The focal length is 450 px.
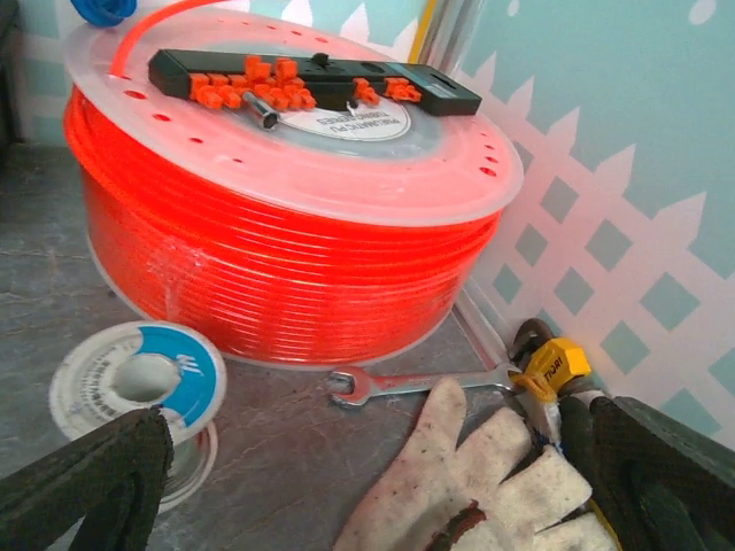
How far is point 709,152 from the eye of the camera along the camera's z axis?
0.269m

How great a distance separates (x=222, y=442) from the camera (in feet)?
0.759

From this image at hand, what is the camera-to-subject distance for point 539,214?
0.383m

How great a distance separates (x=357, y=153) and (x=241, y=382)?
148mm

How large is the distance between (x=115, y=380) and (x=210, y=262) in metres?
0.069

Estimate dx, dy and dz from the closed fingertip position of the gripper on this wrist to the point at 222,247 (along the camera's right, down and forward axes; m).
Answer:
(-0.069, -0.046, 0.119)

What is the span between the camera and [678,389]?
0.957 feet

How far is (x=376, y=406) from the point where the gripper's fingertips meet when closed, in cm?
18.5

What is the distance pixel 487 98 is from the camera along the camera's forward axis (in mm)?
426

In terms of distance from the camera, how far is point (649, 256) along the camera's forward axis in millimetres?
303

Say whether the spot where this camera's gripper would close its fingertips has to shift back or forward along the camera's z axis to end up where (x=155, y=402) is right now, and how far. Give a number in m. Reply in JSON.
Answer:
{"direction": "forward", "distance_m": 0.080}

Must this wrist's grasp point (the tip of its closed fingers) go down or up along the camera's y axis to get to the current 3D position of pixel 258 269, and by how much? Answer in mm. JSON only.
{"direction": "up", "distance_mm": 35}

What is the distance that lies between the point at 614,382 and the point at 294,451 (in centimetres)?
24.2

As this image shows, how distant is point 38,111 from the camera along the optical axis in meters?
0.373

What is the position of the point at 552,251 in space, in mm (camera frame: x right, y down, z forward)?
(158, -18, 372)

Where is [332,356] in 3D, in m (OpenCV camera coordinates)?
(-0.020, 0.051, 0.277)

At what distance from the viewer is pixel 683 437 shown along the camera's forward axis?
69 mm

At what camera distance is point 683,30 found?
27.9 cm

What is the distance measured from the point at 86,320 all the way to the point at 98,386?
106 mm

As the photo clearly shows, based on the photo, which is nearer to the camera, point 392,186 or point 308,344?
point 392,186

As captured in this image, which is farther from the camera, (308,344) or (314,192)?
(308,344)

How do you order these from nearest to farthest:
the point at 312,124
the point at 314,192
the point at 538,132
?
the point at 314,192 < the point at 312,124 < the point at 538,132

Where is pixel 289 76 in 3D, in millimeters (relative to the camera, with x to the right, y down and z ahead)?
(-44, -116, 260)

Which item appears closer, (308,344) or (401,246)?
(401,246)

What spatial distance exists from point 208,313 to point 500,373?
0.203m

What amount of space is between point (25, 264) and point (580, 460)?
35.5 cm

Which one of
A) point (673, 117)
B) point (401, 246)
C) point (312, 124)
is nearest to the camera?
point (401, 246)
